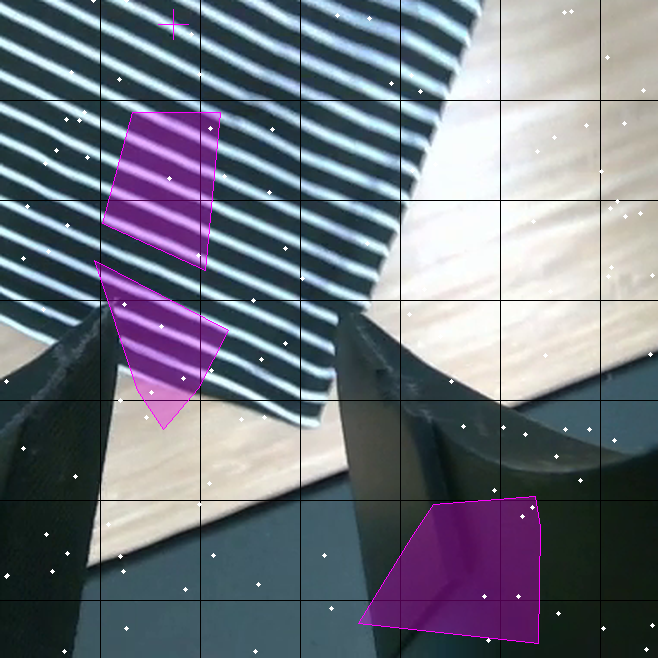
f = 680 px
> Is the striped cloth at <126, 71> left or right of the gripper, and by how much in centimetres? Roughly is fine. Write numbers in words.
four centimetres left
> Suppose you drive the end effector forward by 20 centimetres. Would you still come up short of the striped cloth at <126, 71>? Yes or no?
no
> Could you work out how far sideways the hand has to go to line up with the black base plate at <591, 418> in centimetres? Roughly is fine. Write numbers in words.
fourteen centimetres right
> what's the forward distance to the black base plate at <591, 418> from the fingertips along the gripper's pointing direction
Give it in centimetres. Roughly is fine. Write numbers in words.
three centimetres
